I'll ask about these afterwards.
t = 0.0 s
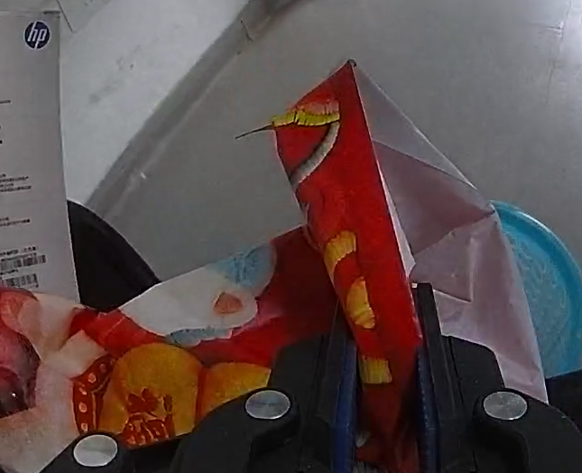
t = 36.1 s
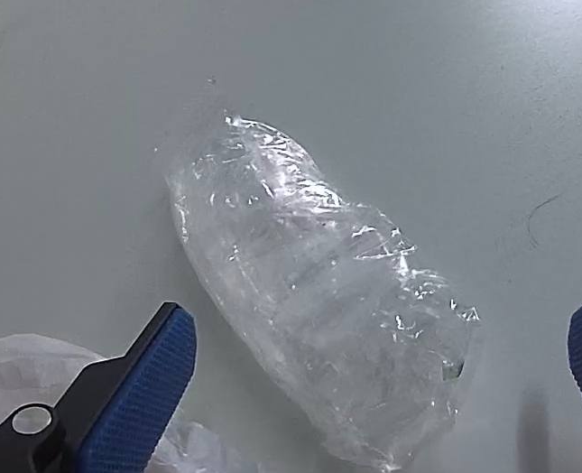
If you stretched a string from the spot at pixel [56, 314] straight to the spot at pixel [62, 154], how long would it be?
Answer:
110 millimeters
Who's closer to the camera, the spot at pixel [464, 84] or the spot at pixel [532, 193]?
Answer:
the spot at pixel [532, 193]
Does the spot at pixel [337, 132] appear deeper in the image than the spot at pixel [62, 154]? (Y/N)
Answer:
N
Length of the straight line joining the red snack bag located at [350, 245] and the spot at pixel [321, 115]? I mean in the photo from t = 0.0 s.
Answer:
36 millimeters
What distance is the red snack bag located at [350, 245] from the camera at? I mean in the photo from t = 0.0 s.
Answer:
109 millimeters
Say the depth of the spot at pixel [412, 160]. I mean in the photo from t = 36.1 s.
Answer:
199 millimeters
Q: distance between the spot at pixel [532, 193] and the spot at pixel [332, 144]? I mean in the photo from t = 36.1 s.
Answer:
82 millimeters
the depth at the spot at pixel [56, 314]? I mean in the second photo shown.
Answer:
207 millimeters
